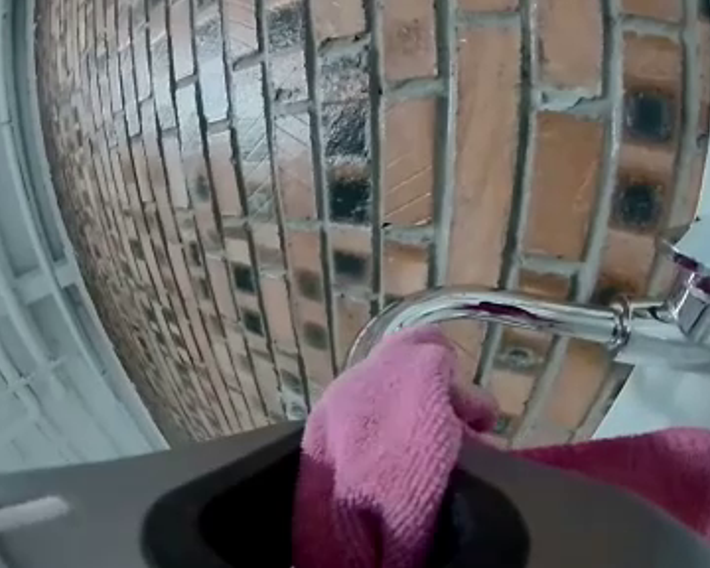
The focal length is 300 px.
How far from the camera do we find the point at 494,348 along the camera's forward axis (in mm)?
267

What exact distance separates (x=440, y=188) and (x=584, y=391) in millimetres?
232

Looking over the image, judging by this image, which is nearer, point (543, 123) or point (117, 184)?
point (543, 123)

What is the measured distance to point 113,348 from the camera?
1.145 meters

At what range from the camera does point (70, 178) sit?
2.149 feet

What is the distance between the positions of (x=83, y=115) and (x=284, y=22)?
0.622m

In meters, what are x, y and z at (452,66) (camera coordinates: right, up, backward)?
(0.073, 0.160, -0.186)

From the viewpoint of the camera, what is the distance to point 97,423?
1449mm

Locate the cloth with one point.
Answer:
(387, 454)

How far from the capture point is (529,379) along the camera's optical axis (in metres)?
0.261

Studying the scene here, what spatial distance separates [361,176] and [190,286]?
15.49 inches

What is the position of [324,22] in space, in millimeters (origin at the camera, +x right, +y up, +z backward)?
(-25, 227, -208)

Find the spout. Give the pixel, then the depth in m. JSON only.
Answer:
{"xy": [539, 306], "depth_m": 0.160}

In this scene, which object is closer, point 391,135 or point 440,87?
point 440,87

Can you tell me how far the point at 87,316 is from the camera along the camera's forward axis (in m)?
1.162

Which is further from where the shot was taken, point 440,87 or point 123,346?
point 123,346

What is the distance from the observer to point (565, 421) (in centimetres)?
25.9

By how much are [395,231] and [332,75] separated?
0.151 metres

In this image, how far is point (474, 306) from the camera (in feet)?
0.556
